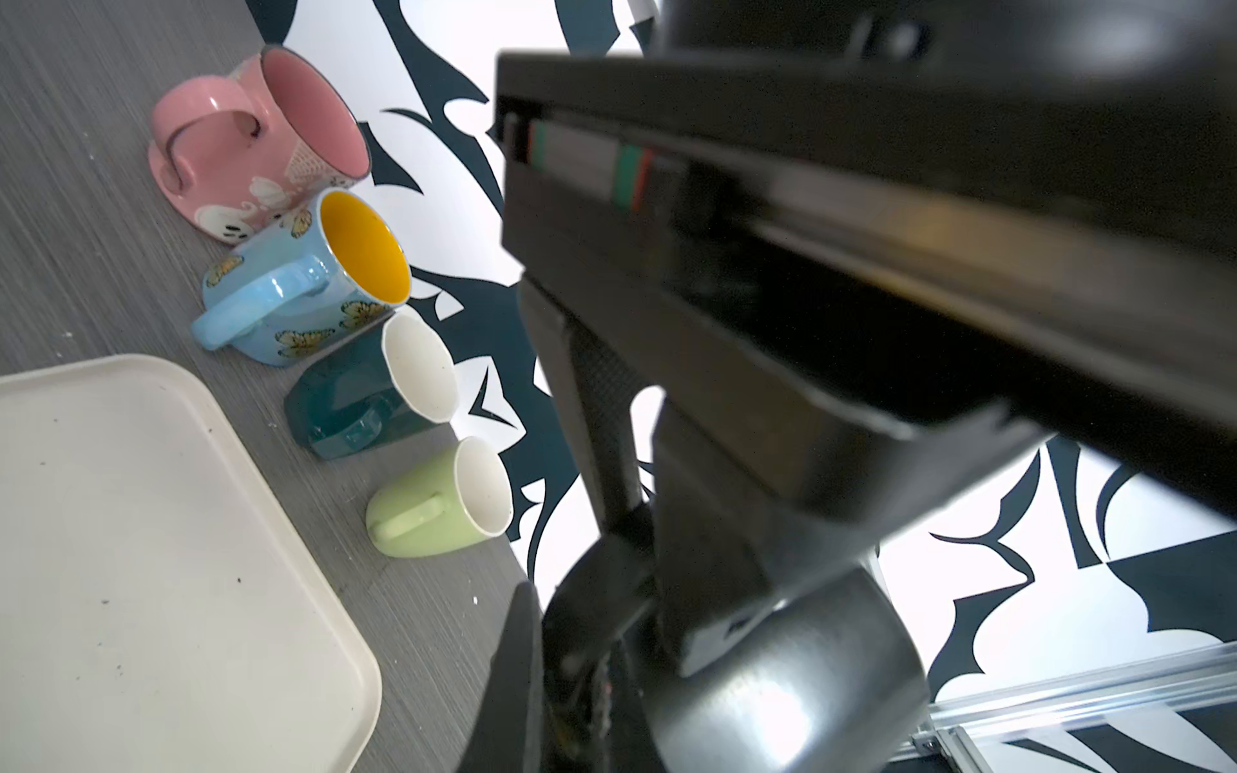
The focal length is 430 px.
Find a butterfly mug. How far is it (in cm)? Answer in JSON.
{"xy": [315, 277], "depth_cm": 27.1}
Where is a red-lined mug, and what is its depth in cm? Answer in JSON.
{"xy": [259, 138], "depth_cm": 27.9}
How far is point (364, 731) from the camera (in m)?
0.30
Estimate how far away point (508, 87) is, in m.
0.07
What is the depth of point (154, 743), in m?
0.21
